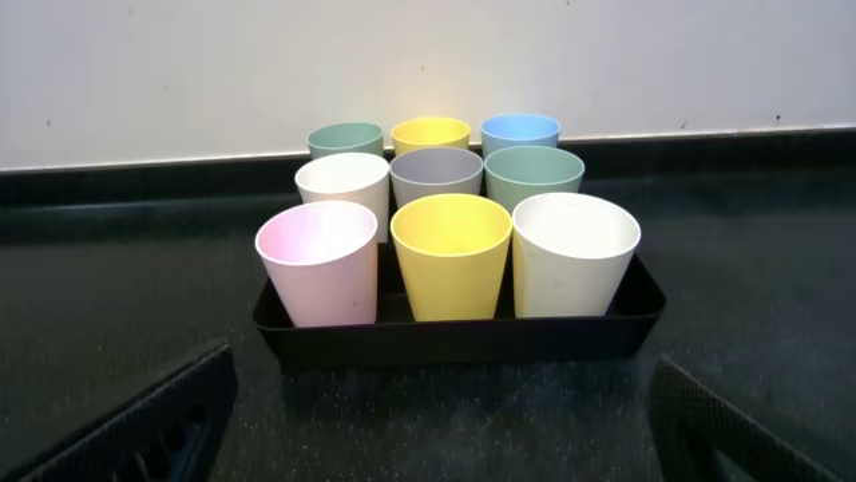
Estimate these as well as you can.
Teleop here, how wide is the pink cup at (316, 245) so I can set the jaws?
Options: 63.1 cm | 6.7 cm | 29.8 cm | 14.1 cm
6.7 cm
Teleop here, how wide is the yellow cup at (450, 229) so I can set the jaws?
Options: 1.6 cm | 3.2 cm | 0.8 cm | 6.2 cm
6.2 cm
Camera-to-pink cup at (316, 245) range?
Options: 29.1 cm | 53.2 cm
29.1 cm
